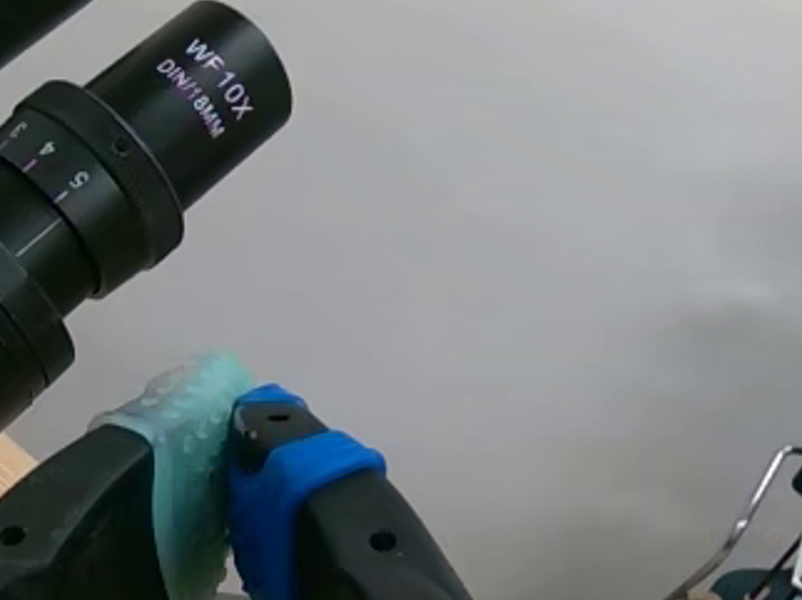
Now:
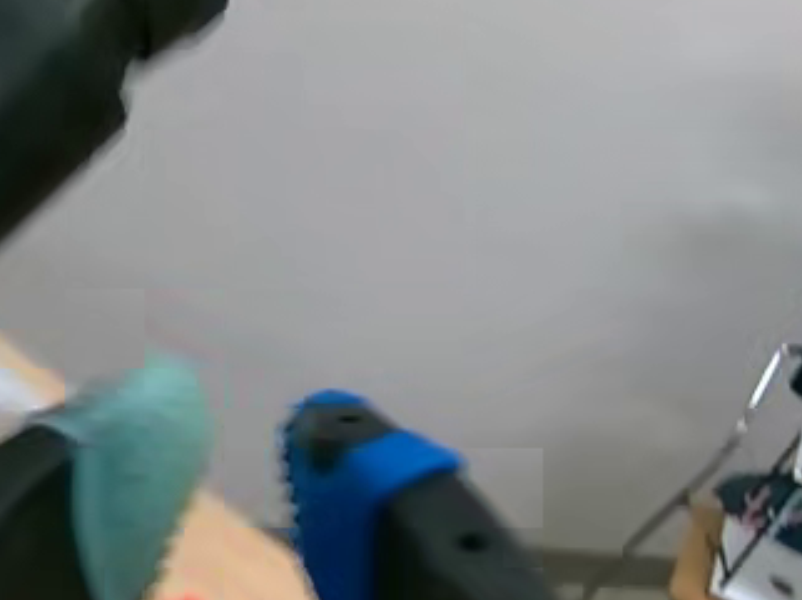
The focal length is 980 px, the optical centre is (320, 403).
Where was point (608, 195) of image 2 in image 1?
[615, 287]
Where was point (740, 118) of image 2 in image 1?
[748, 217]
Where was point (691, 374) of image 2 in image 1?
[694, 466]
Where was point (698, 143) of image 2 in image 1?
[705, 240]
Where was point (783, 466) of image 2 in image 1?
[783, 566]
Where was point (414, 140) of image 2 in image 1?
[423, 228]
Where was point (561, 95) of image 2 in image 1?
[570, 190]
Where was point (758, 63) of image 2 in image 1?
[766, 165]
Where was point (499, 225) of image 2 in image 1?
[505, 312]
